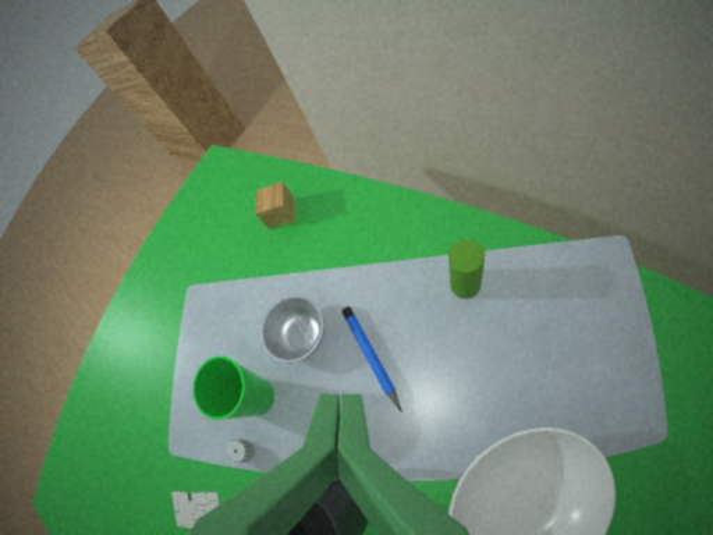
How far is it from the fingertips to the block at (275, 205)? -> 16.4 inches.
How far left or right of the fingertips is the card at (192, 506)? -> Left: 8.6 inches.
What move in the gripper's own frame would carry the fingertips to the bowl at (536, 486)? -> Right: 7.7 inches, then down: 8.3 inches, then forward: 5.7 inches.
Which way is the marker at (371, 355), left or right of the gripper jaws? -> Right.
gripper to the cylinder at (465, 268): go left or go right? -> Right.
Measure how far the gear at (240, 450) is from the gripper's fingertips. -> 13.5 inches.
